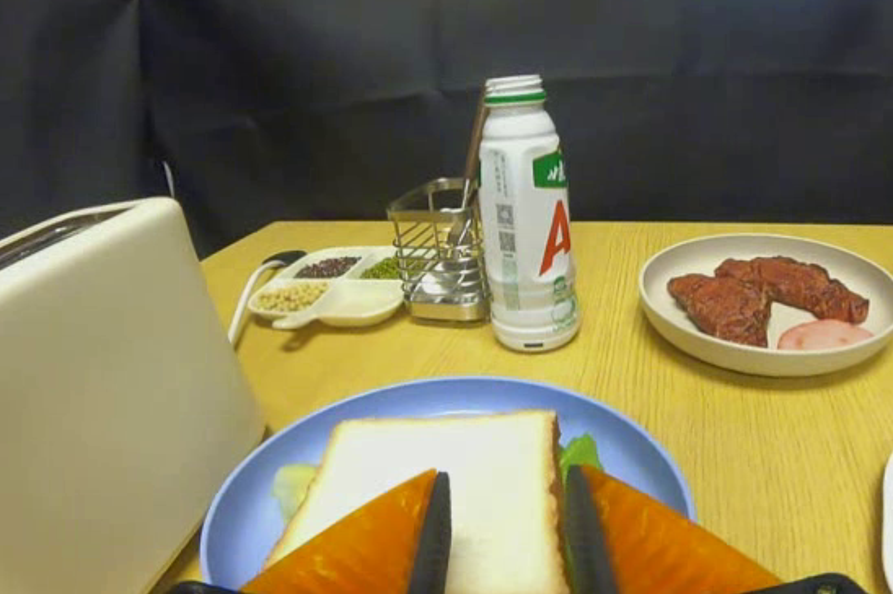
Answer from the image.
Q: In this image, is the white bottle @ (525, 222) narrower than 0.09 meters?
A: Yes.
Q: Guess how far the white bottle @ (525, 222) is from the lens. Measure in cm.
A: ~31.9 centimeters.
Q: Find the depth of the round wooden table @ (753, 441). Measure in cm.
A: ~24.0 centimeters.
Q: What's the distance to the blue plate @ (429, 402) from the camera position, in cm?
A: ~27.2 centimeters.
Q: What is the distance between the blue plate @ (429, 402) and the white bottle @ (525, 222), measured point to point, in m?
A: ~0.135 meters.
